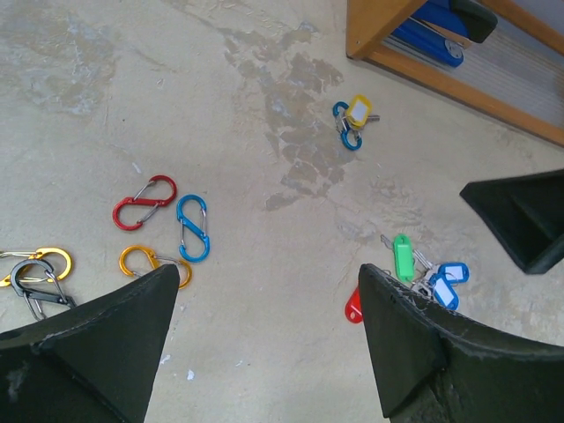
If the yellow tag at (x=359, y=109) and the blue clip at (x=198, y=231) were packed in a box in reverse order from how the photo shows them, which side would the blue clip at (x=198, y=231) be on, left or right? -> right
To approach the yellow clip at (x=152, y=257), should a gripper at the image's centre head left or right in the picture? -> left
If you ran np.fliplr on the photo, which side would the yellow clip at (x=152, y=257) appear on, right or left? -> right
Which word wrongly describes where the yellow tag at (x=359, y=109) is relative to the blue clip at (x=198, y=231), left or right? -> left
